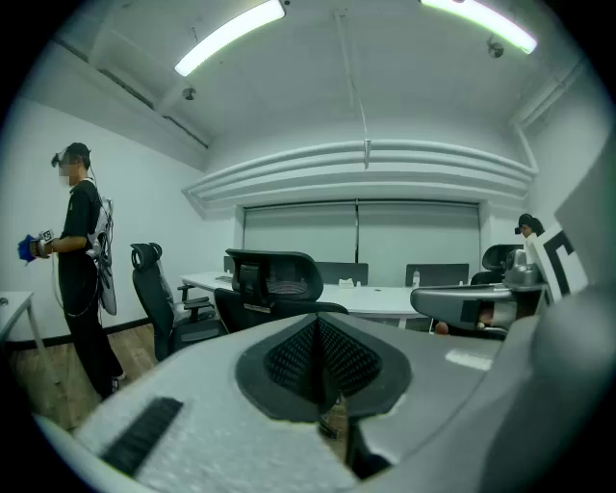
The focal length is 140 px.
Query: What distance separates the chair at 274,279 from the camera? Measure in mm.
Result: 400 millimeters
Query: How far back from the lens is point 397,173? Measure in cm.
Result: 132.1 centimeters
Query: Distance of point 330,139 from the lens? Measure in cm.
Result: 159.4 centimeters
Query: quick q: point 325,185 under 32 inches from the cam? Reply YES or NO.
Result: NO
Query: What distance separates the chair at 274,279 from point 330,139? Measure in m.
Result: 1.912 meters
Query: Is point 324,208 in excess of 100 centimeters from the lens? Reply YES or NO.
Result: YES
